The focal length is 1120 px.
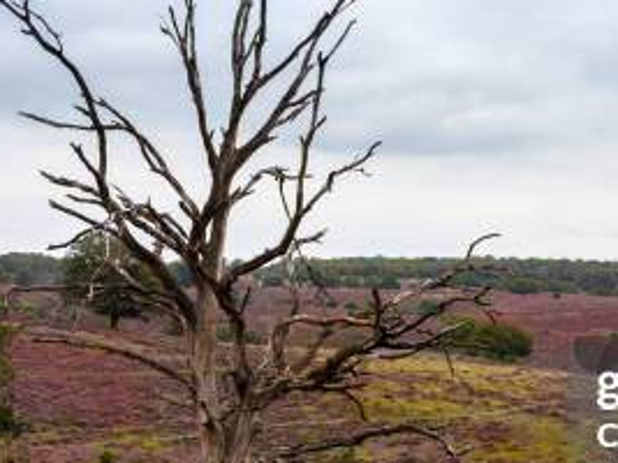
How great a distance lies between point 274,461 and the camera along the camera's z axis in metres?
28.0

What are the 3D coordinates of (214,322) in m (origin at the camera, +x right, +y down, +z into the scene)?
(-2.23, 2.19, 27.16)

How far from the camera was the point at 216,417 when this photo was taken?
87.8 feet

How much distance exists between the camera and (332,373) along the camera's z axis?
2736 cm

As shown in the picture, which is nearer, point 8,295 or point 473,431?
point 8,295

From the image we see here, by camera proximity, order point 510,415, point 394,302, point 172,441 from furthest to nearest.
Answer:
point 510,415
point 172,441
point 394,302

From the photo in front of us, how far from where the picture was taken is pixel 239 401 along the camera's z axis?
27094mm

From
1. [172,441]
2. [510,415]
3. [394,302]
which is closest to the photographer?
[394,302]

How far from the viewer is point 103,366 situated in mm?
74343

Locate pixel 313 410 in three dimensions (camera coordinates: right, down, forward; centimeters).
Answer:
(32, 1107, 6936)

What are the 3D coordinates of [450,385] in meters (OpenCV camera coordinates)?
(9.90, 10.82, 77.98)

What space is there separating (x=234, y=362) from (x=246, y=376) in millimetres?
964

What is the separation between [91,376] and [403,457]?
21.5 meters

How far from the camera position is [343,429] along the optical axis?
203ft

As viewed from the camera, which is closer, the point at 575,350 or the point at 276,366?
the point at 276,366

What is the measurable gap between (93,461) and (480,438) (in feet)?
84.3

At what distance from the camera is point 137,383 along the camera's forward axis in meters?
69.5

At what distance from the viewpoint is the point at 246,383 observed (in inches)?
1064

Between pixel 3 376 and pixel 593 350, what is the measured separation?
49.7 m

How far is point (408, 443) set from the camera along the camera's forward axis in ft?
210

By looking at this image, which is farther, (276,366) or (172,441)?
(172,441)

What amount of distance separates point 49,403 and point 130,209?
3769cm

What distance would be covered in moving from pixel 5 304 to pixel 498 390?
53.1 meters
